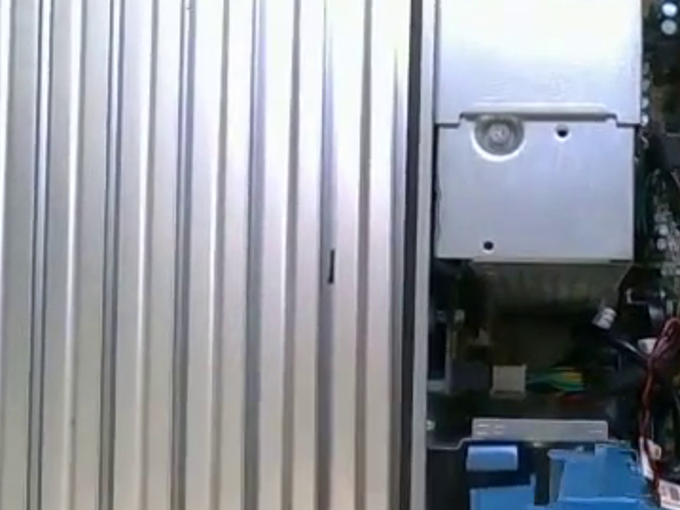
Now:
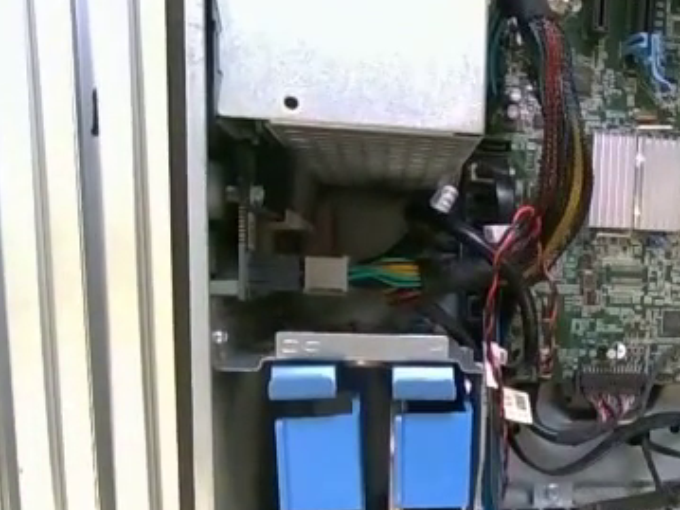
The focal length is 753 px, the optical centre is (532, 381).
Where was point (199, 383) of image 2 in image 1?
[417, 455]
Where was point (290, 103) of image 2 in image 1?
[488, 245]
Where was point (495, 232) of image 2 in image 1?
[648, 344]
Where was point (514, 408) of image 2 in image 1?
[668, 498]
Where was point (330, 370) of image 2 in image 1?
[513, 448]
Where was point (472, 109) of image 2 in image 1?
[624, 240]
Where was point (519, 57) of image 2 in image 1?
[665, 200]
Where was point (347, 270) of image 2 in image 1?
[525, 375]
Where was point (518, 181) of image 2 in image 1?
[668, 301]
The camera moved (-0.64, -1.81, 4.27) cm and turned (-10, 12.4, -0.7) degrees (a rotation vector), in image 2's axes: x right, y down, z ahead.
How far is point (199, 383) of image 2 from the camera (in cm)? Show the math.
Same point in image 1: (417, 455)
Lens distortion: small
Corrected for the turn = (417, 455) rotated by (10, -12.4, 0.7) degrees = (242, 321)
Disparity in y = 321 - 383 = -62 px
Pixels from centre = 321 - 381 = -60 px
Depth = (focal length × move down - pixels from centre × move ahead) / disparity = (753 × (-1.81) - (-60) × 4.27) / (-62) = (-1362.93 - (-256.2)) / (-62) = -1106.73 / (-62) = 17.9 cm
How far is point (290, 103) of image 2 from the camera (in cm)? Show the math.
Same point in image 1: (488, 245)
Lens distortion: small
Corrected for the turn = (488, 245) rotated by (10, -12.4, 0.7) degrees = (315, 93)
Disparity in x = 315 - 290 = 25 px
Pixels from centre = 315 - 532 = -217 px
Depth = (focal length × move right - pixels from centre × move ahead) / disparity = (753 × (-0.64) - (-217) × 4.27) / 25 = (-481.92 - (-926.59)) / 25 = 444.67 / 25 = 17.8 cm
